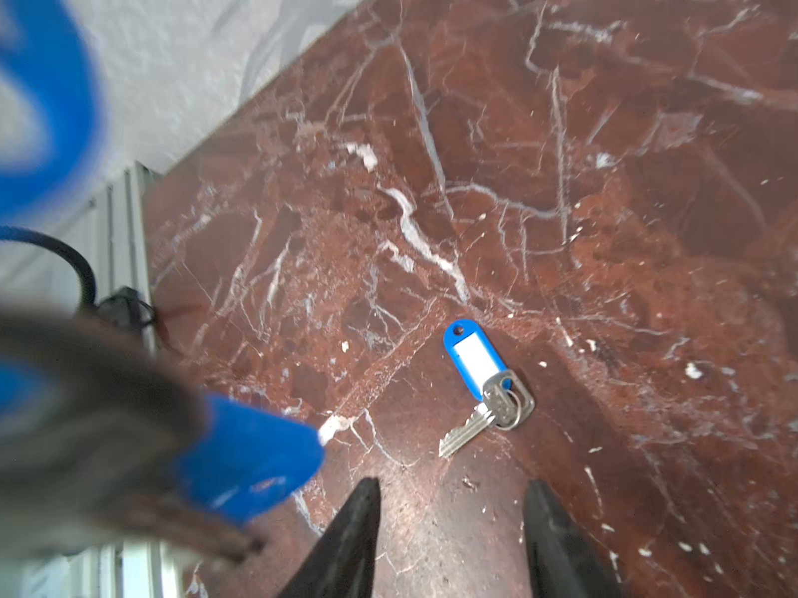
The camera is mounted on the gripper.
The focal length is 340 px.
Question: Looking from the camera, should the label 'the marble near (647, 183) is on the left of the blue tag near (474, 356)' be rejected?
Answer: yes

Question: After a top-bottom mirror of this image, would the marble sit in the left or right half?
Answer: right

